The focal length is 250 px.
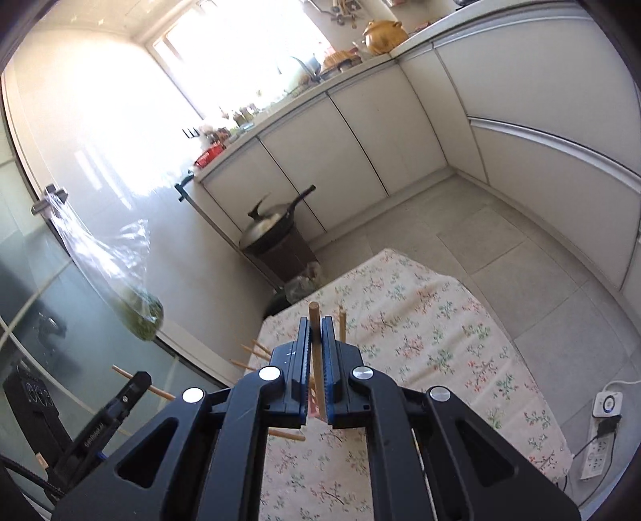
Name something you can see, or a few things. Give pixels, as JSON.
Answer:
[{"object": "door handle", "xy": [50, 198]}, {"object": "power strip", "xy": [597, 457]}]

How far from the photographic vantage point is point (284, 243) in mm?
1117

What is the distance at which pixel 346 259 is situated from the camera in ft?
4.117

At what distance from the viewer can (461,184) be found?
1.110m

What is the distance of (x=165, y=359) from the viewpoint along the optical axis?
1.651 feet

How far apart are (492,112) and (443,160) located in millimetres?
655

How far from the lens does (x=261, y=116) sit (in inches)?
58.27

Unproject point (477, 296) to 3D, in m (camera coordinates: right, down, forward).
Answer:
(0.517, 0.102, 0.665)

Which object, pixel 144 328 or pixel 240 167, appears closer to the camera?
pixel 144 328

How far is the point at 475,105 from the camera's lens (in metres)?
0.587

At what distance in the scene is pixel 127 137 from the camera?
2.443 feet

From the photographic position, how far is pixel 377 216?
53.76 inches

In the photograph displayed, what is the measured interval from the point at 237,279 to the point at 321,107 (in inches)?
36.40

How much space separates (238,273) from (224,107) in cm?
128.7

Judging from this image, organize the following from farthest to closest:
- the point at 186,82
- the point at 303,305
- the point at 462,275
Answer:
the point at 186,82, the point at 462,275, the point at 303,305

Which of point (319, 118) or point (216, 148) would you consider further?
point (216, 148)

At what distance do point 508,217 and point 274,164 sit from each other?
1.119m

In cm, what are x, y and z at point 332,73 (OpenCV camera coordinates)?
(9.0, -104.7, 105.5)
